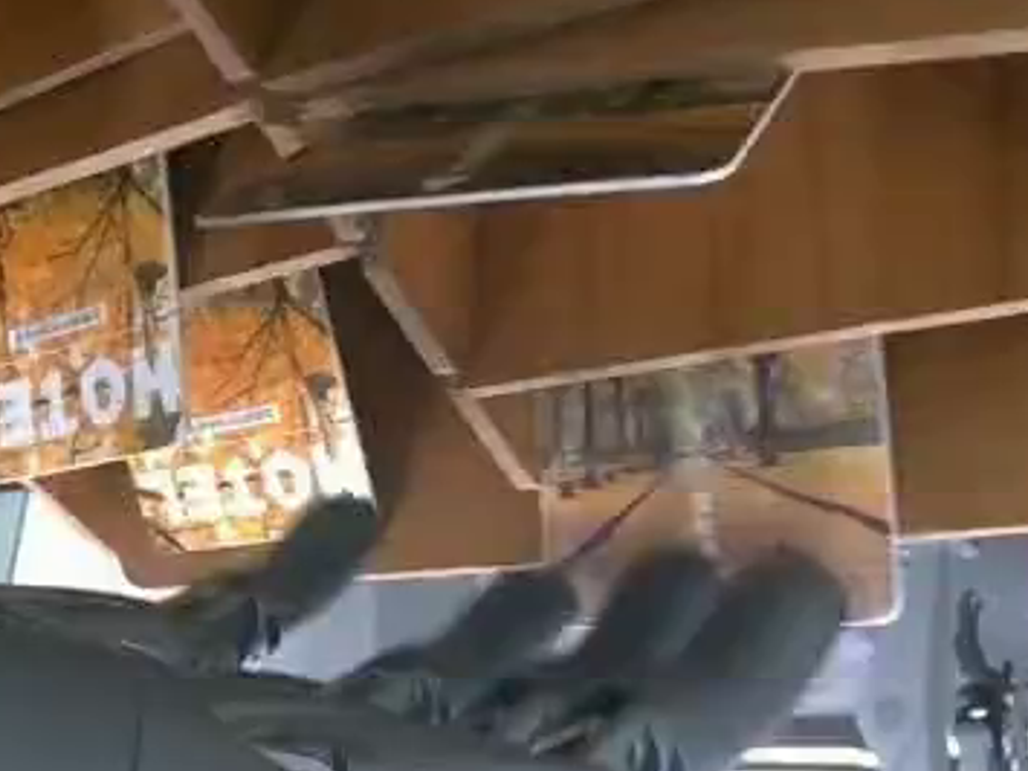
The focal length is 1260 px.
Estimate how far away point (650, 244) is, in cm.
17.3
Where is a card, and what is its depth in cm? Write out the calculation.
Position in the image: (722, 456)
Edge pixels: (546, 508), (889, 480)
Size in the image = √((889 - 546)² + (508 - 480)²) = 344 px
Real size ≈ 5.2 cm
Depth = focal length · real size / size in the image = 1260 · 5.2 / 344 = 19.0 cm
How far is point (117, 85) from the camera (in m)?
0.17
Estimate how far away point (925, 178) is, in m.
0.16
